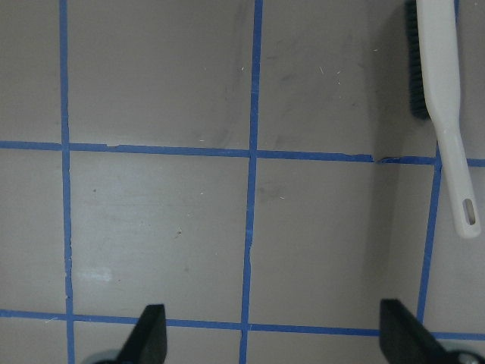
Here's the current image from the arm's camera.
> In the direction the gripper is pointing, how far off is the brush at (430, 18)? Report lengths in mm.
242 mm.
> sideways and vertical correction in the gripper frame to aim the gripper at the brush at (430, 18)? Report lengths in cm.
Right by 18.6 cm, then up by 21.2 cm.
